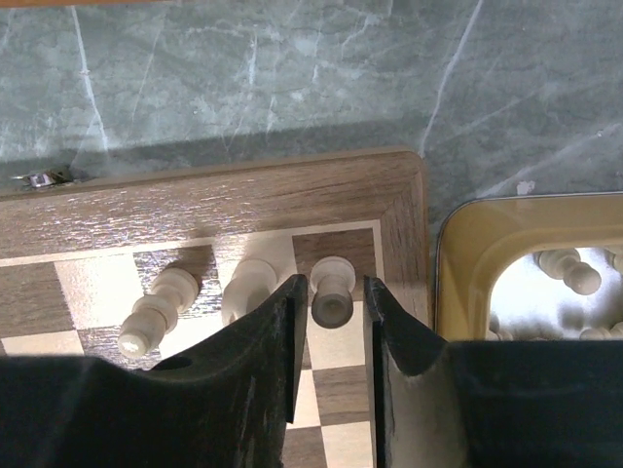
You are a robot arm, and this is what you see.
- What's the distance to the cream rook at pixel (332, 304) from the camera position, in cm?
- about 14.4 centimetres
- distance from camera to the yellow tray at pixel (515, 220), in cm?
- about 14.6 centimetres
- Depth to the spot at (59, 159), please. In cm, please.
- about 18.3 centimetres
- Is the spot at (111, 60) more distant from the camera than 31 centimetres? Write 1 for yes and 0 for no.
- 0
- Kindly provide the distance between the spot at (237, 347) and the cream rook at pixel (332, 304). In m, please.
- about 0.063 metres
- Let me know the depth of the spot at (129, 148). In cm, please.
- about 18.0 centimetres
